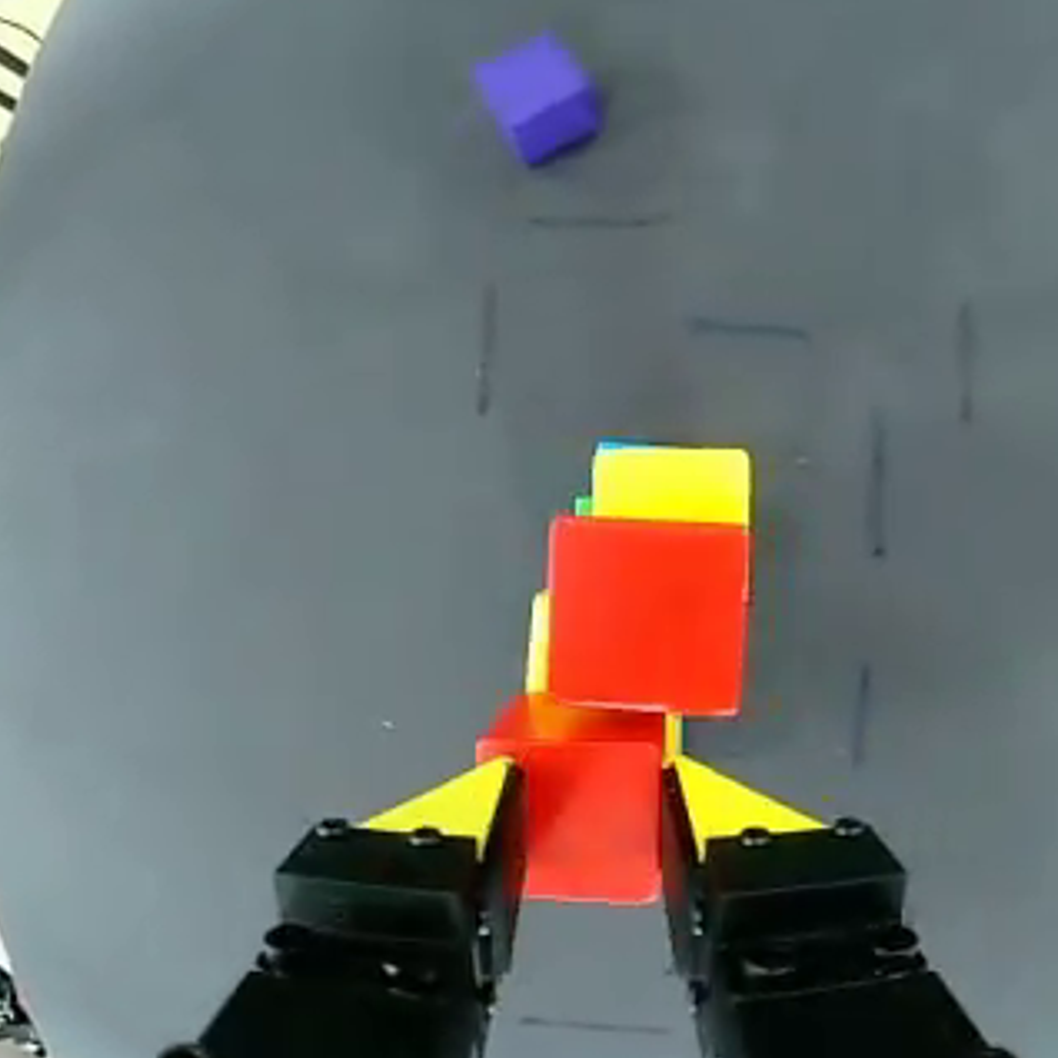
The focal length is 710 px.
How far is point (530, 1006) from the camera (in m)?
0.23
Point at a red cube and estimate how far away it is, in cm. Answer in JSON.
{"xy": [650, 593], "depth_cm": 10.7}
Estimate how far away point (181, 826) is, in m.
0.24
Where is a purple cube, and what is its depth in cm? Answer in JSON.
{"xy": [540, 94], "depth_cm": 19.7}
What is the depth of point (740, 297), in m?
0.22
